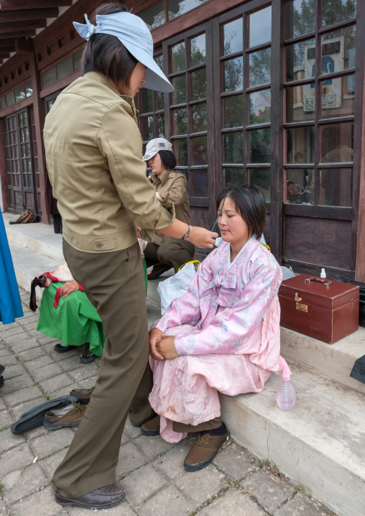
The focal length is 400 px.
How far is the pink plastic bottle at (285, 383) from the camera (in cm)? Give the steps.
Edges: (283, 358), (283, 410)
Actual span across the view ≈ 27.8 cm
Span in the image = 410 − 358 = 52 px
Distance = focal length × actual span / span in the image = 400 × 27.8 / 52 = 213.8 cm
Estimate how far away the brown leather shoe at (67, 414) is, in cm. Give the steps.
Edges: (43, 419), (83, 414)
Actual span across the view ≈ 25.4 cm
Span in the image = √((83 − 43)² + (419 − 414)²) = 40 px
Distance = focal length × actual span / span in the image = 400 × 25.4 / 40 = 254.0 cm
